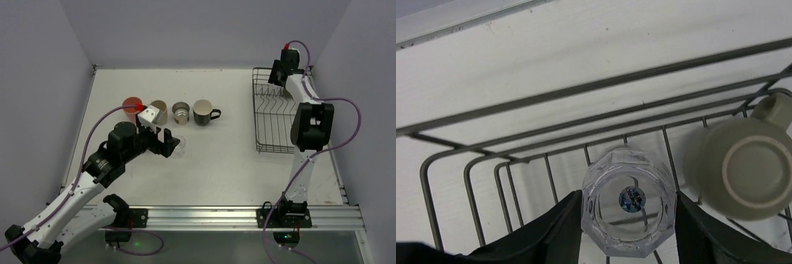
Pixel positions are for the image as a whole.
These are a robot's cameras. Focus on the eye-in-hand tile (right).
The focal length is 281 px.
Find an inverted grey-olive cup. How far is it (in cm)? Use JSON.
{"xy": [752, 166], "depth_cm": 15.3}
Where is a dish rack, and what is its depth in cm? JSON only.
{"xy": [610, 85], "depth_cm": 12.2}
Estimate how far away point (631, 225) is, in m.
0.138
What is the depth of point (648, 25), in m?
0.227
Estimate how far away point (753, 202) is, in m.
0.153
